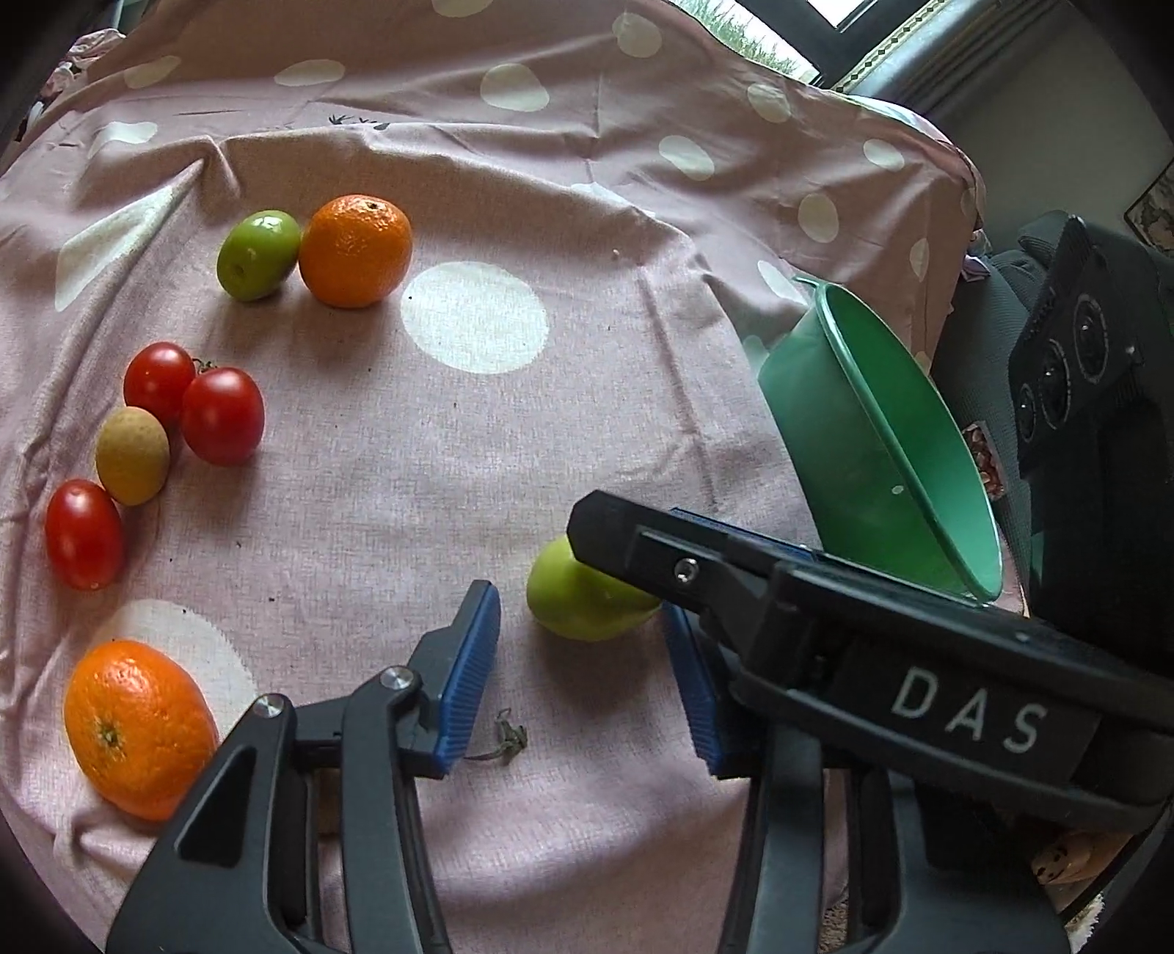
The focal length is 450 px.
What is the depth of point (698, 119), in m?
0.388
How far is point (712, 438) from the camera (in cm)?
18.6
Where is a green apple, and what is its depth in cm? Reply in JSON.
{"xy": [577, 601], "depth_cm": 11.3}
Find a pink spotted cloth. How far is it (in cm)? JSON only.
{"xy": [397, 428], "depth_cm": 14.2}
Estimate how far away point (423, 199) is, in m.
0.181
